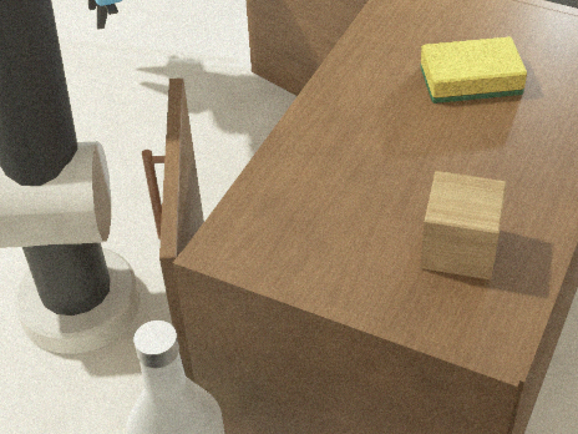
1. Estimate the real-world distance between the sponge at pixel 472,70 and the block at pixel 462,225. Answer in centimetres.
Around 23.1 centimeters, point to point.
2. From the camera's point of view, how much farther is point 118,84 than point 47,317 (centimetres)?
Approximately 32.3 centimeters.
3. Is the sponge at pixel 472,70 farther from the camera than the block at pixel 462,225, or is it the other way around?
Looks like the sponge.
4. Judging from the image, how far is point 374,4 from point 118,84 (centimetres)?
Around 47.5 centimeters, point to point.
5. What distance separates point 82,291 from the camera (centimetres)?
About 104.2 centimeters from the camera.
